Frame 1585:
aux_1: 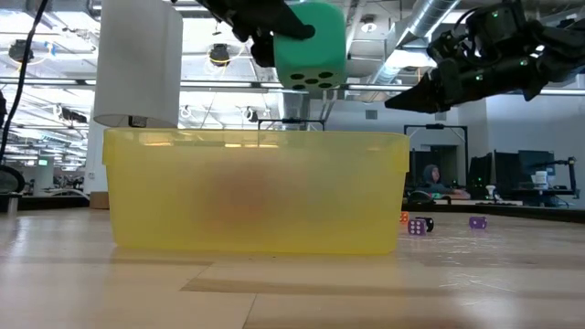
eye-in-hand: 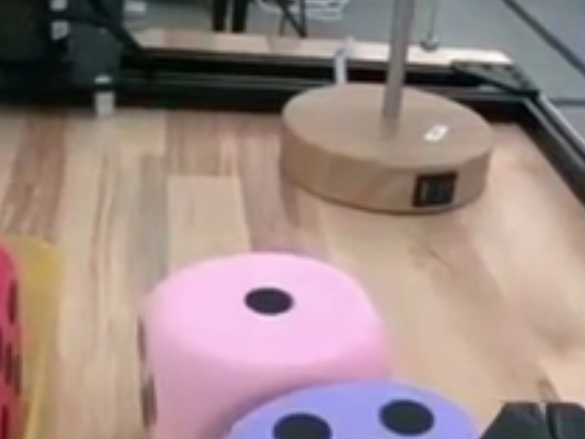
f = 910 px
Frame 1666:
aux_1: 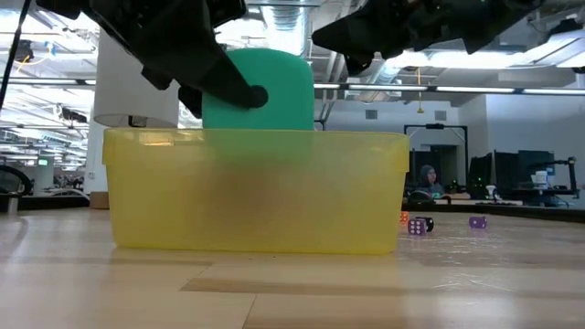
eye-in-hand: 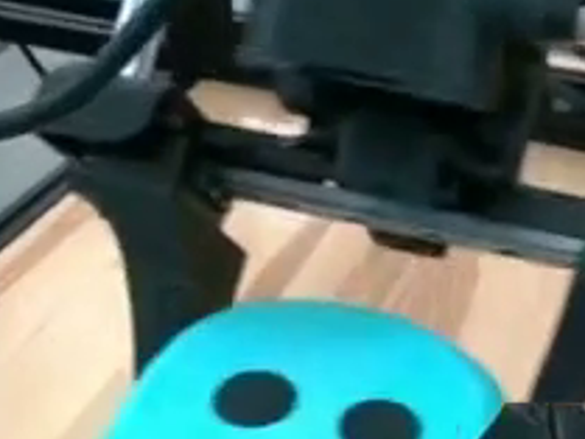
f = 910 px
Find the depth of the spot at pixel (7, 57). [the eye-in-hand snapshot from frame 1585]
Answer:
Around 26.0in.
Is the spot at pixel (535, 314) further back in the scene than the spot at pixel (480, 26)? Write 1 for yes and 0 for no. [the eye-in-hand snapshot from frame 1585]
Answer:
0
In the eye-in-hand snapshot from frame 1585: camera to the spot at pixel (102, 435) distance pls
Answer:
It's roughly 14.9in from the lens.
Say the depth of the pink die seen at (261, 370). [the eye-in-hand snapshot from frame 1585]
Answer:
The camera is 11.5in from the pink die seen at (261, 370).
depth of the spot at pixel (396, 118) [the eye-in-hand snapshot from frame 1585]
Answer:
I'd estimate 23.7in.
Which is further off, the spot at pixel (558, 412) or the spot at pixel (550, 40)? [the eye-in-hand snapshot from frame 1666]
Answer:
The spot at pixel (550, 40) is further away.
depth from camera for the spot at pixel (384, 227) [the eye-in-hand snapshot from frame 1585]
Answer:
It's about 21.5in away.
